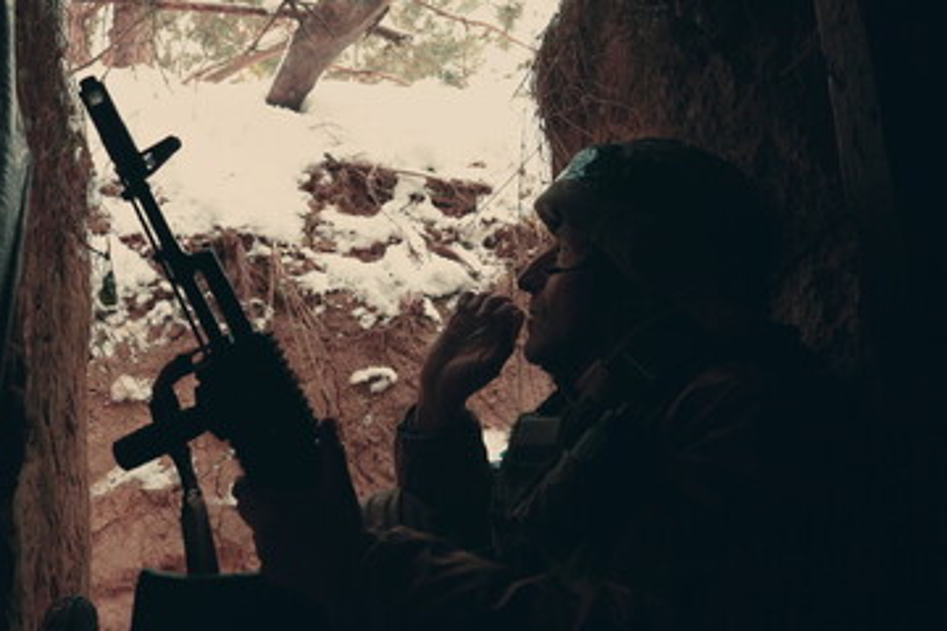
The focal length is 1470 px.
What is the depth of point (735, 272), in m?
1.75
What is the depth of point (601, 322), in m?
1.81
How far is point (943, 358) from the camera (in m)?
1.48
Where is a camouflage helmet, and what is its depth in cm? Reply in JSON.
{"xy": [666, 219], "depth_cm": 174.3}
